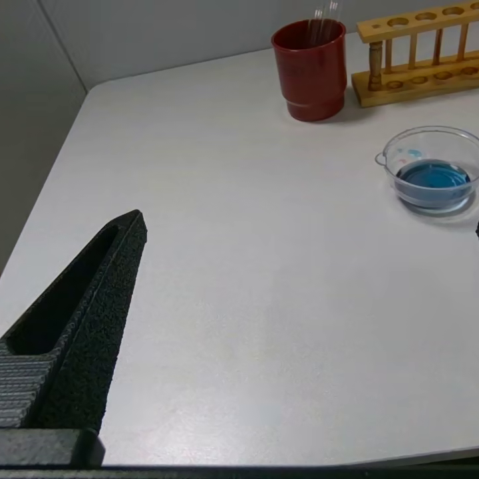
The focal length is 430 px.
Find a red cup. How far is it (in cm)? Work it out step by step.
Position in the image: (312, 65)
Edges: (278, 71), (345, 69)
Apparent size = sqrt((345 - 278)**2 + (71 - 69)**2) = 67 px
Actual size ~ 7.4 cm
Depth = focal length * actual size / apparent size = 430 * 7.4 / 67 = 47.5 cm
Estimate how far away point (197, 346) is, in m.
0.326
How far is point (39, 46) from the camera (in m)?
0.655
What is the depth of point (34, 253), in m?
0.438
